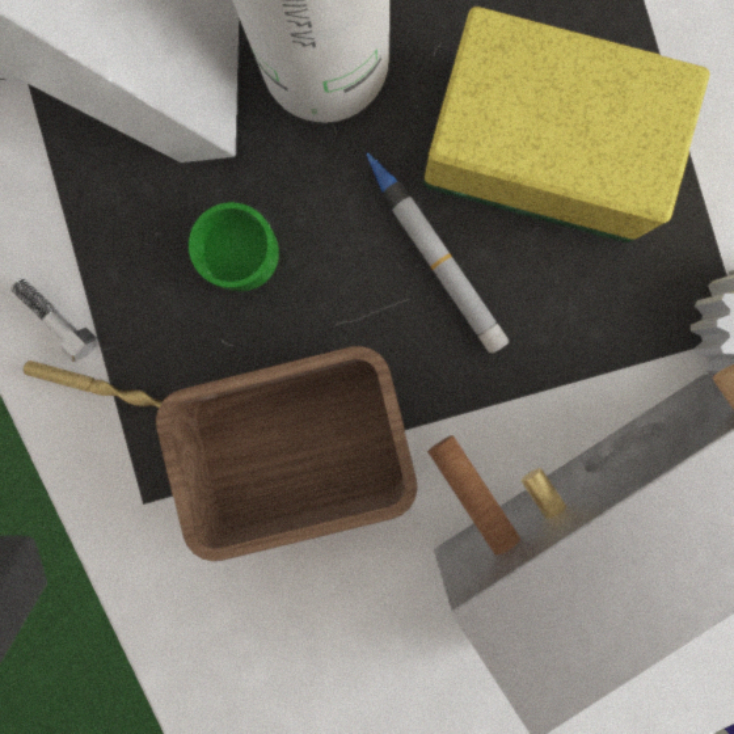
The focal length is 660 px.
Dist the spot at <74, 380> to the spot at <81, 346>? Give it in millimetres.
Around 16 millimeters
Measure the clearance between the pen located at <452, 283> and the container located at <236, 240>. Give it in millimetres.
Around 48 millimeters
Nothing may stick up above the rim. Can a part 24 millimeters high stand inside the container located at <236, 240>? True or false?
False
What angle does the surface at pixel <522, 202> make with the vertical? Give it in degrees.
Around 1°
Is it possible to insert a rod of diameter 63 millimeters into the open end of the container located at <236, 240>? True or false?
False
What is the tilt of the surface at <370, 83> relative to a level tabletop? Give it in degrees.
Around 90°
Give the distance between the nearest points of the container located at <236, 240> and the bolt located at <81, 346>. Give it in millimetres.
Around 52 millimeters
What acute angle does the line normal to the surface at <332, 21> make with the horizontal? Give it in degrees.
Around 0°
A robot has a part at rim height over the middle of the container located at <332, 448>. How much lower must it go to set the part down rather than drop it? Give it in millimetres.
Around 35 millimeters
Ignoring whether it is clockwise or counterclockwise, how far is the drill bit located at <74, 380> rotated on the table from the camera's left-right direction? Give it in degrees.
Around 15°
